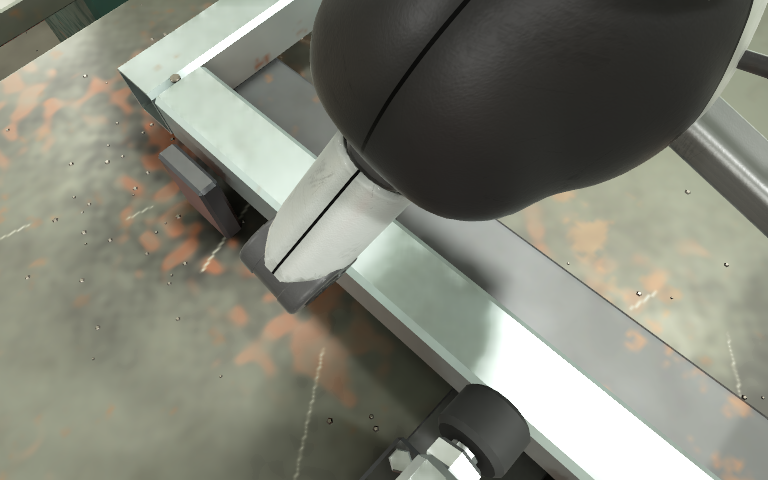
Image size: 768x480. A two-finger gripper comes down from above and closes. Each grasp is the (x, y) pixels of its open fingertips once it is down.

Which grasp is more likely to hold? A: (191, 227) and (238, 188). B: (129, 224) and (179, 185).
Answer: A

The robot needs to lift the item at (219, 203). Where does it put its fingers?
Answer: [[181, 218], [230, 180]]

